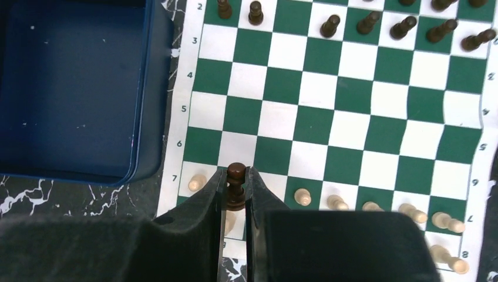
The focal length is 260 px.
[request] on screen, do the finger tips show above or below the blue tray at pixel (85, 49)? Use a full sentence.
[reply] In the image, the finger tips are below the blue tray at pixel (85, 49).
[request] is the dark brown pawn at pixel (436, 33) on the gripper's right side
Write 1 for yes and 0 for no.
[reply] 1
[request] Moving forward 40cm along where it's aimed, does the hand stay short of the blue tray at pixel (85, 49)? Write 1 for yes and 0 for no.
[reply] 0
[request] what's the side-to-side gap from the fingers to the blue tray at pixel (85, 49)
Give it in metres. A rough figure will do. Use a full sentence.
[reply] The arm's lateral step to align the jaws with the blue tray at pixel (85, 49) is 0.17m to the left.
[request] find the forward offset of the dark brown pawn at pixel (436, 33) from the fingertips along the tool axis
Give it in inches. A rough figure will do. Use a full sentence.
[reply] The dark brown pawn at pixel (436, 33) lies ahead of the gripper tips, along the gripper axis, by 6in.
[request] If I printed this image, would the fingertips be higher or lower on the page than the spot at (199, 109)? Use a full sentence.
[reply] The fingertips are lower in the image.
